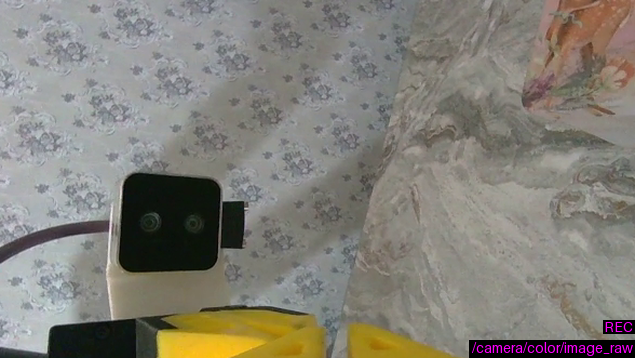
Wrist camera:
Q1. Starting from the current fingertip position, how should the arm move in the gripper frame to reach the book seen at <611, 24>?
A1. It needs 14.1 cm to the right, 5.6 cm up and 15.7 cm forward.

